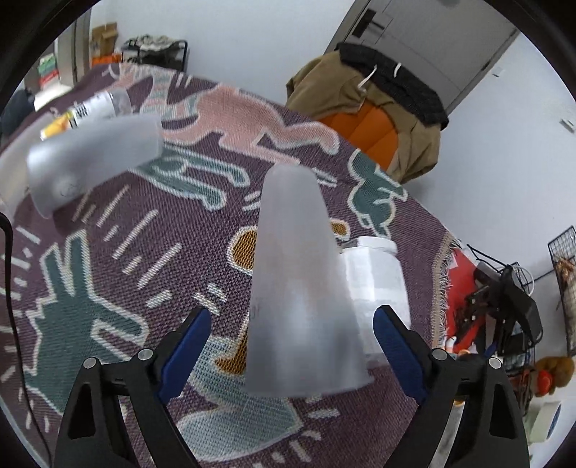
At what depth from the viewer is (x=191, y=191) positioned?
20.7 centimetres

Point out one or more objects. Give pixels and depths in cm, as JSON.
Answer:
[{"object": "woven blanket", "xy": [144, 259], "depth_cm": 16.3}, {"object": "white jar", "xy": [378, 277], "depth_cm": 16.0}]

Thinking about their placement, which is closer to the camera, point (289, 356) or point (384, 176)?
point (289, 356)

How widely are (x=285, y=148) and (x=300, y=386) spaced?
278 mm

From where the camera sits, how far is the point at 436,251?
0.972 ft

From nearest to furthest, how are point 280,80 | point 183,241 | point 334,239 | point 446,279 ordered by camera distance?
point 334,239 → point 183,241 → point 446,279 → point 280,80

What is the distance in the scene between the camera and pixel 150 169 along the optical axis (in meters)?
0.20

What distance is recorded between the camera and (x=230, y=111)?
0.26 meters

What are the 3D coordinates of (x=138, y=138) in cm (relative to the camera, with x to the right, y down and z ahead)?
(-15.4, -11.0, 16.4)

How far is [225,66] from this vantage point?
1169 mm

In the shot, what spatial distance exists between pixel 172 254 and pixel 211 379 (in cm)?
11.0

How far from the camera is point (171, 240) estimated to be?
0.589ft

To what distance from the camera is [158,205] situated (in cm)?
18.8

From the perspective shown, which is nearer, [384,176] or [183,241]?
[183,241]

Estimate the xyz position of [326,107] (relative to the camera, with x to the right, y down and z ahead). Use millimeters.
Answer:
(132, -530, 709)

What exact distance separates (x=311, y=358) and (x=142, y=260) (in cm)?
15.8

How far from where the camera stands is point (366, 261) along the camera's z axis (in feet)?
0.54

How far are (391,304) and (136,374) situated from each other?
0.539ft
